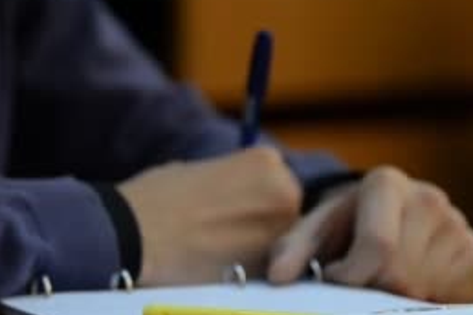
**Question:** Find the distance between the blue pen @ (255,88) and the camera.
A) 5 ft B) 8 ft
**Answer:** A

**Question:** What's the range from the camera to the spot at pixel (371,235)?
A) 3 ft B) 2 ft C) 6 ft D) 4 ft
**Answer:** D

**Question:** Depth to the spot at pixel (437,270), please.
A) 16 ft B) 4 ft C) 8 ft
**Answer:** B

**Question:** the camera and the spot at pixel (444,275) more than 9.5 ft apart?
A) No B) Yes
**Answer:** A

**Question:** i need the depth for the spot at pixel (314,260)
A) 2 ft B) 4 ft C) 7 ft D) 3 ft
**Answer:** B

